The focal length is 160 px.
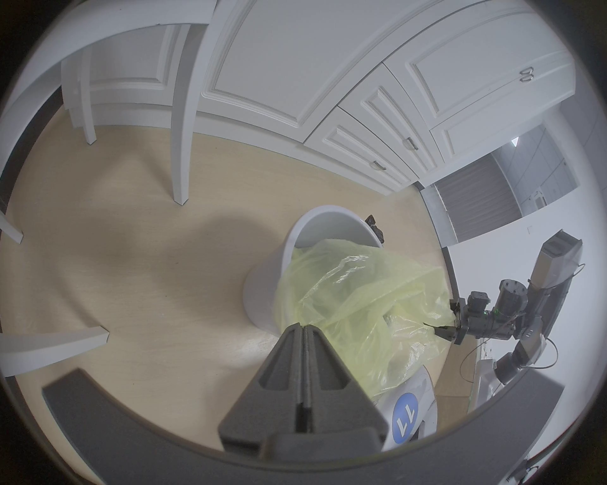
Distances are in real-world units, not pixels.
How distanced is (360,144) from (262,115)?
0.39 meters

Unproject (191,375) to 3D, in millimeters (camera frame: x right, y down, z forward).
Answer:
(-219, 258, 224)

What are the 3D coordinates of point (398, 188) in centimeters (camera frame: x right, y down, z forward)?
(63.0, -36.2, 96.1)

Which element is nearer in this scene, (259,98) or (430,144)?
(259,98)

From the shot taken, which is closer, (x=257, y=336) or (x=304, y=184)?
(x=257, y=336)

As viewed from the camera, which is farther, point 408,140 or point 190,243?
point 408,140

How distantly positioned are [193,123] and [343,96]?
16.36 inches

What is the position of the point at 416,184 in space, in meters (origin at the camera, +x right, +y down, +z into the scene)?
(1.642, -0.856, 2.014)

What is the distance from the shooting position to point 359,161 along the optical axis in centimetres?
66.6

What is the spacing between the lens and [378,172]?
0.77 meters

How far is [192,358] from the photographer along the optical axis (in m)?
0.24

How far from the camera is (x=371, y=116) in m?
0.43

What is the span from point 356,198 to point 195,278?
0.75 metres

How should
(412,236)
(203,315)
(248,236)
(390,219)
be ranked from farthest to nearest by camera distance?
(412,236), (390,219), (248,236), (203,315)

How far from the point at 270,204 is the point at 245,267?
206 millimetres

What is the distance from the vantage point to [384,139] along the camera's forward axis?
541 millimetres

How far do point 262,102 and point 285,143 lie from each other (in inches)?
7.09

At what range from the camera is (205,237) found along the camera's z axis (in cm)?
33.6

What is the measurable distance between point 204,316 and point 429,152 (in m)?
1.06

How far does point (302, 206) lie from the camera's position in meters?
0.55

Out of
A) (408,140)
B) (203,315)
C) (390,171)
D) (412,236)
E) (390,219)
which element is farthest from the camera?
(412,236)

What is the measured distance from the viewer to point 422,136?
1.708 feet

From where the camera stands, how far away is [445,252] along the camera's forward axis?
6.047ft
